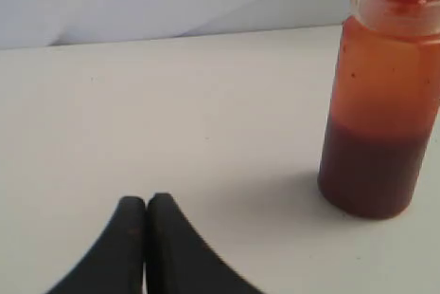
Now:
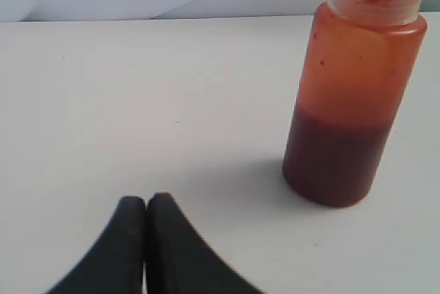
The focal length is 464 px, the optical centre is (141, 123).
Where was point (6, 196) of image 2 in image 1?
[44, 218]
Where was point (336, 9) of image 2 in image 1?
[364, 22]
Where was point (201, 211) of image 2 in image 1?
[237, 227]
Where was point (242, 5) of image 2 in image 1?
[267, 18]
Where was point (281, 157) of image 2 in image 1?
[316, 171]
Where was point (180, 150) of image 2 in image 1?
[212, 166]
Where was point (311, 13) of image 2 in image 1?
[340, 24]
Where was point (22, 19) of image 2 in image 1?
[50, 44]
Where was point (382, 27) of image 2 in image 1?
[413, 38]
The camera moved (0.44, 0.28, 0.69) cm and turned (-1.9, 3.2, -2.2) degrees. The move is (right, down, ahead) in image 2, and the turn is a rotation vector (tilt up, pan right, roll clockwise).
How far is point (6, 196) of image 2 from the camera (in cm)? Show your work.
Same point in image 1: (44, 218)
Lens distortion: small
Without the rotation = (44, 218) rotated by (1.9, -3.2, 2.2) degrees = (14, 199)
Disparity in x = 14 - 6 = 8 px, too small to triangulate
Depth ≈ 38.5 cm
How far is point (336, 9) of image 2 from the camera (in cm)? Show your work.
Same point in image 1: (364, 22)
Lens distortion: small
Without the rotation = (364, 22) rotated by (1.9, -3.2, 2.2) degrees = (338, 17)
Disparity in y = 17 - 9 = 8 px, too small to triangulate
Depth ≈ 31.0 cm
